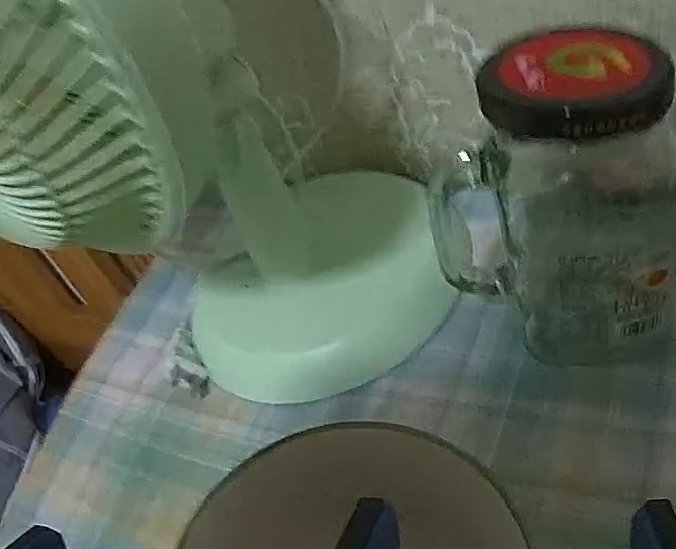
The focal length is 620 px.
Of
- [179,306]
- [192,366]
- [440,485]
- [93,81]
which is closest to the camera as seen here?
[93,81]

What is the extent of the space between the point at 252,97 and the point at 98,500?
0.22 metres

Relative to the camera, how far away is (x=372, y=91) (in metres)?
0.38

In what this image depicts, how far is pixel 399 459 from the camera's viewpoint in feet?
0.65

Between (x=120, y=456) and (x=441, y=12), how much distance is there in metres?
0.30

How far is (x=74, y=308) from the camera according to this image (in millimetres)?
781

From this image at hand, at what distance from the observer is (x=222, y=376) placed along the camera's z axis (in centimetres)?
33.7

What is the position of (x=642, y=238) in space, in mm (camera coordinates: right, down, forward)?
(110, -15, 209)

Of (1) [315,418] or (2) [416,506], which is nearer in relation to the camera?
(2) [416,506]

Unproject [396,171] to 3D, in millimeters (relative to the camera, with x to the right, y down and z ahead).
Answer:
(37, -69, 416)

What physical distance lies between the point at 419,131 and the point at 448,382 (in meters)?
0.17

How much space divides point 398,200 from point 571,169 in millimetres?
174

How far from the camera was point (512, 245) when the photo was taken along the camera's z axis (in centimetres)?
23.4

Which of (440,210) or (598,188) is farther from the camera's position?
(440,210)

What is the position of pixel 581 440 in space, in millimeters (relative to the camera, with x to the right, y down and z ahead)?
(102, 70, 244)

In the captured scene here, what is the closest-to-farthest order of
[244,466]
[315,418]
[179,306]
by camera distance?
[244,466], [315,418], [179,306]

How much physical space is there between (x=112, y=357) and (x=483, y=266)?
0.25 m

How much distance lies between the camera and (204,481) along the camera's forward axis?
299 millimetres

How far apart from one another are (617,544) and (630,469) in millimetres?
34

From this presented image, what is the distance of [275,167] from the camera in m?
0.32

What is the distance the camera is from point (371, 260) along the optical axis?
0.34 metres

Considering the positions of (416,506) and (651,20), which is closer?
(416,506)

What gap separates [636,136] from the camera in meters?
0.18
